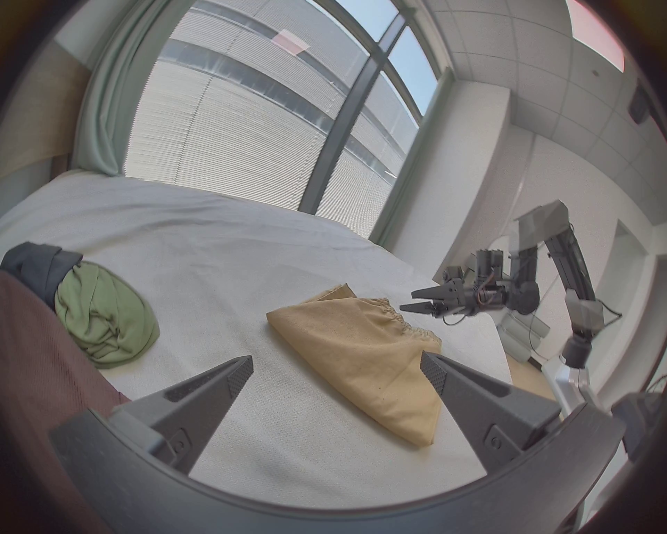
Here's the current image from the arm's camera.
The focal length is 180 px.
Pixel 425,269 appears at a camera distance of 188.0 centimeters.
The estimated distance from pixel 303,369 to pixel 353,401 is 6.8 centimeters.
The depth of pixel 353,401 is 16.6 centimeters.
